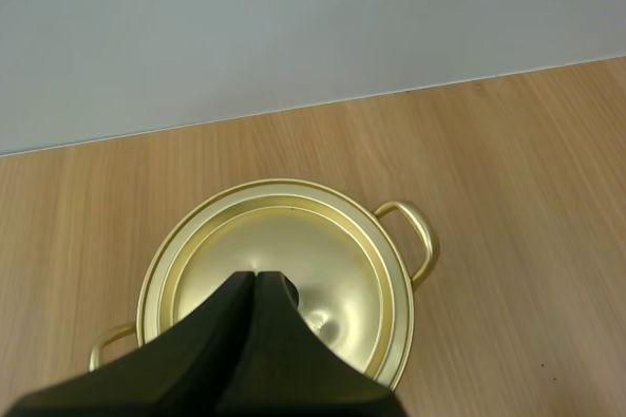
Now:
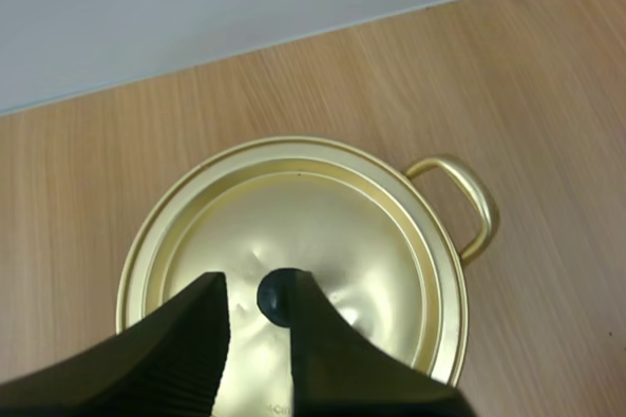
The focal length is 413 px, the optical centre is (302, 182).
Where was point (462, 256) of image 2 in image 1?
[413, 278]
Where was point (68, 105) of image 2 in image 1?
[109, 144]
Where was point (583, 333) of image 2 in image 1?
[519, 362]
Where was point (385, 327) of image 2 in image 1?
[349, 331]
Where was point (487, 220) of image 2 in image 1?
[429, 249]
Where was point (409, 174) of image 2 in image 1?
[376, 213]
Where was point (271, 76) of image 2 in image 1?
[278, 134]
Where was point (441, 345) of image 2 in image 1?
[391, 347]
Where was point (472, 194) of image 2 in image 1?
[420, 229]
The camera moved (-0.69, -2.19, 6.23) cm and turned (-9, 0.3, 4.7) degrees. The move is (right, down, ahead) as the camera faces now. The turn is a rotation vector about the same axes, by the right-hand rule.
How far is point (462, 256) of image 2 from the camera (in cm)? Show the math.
In image 1: (413, 278)
Lens distortion: small
Corrected for the turn = (413, 278) rotated by (9, -0.3, -4.7) degrees = (413, 202)
Parallax in y = 202 - 256 = -54 px
Pixels from centre = 202 - 182 = 20 px
Depth = (focal length × move down - pixels from centre × move ahead) / parallax = (413 × (-2.19) - 20 × 6.23) / (-54) = (-904.47 - 124.6) / (-54) = -1029.07 / (-54) = 19.1 cm
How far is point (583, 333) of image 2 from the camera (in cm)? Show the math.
In image 1: (519, 362)
Lens distortion: small
Corrected for the turn = (519, 362) rotated by (9, -0.3, -4.7) degrees = (516, 272)
Parallax in x = 516 - 583 = -67 px
Pixels from centre = 516 - 302 = 214 px
Depth = (focal length × move right - pixels from centre × move ahead) / parallax = (413 × (-0.69) - 214 × 6.23) / (-67) = (-284.97 - 1333.22) / (-67) = -1618.19 / (-67) = 24.2 cm
